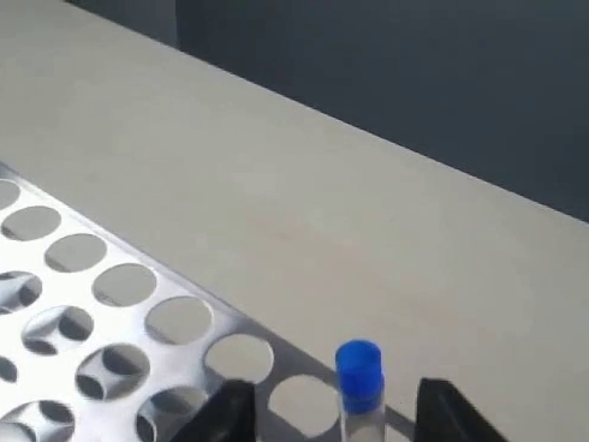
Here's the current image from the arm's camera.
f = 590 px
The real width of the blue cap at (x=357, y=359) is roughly 1.1 cm.
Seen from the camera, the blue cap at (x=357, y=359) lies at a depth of 14.7 cm.
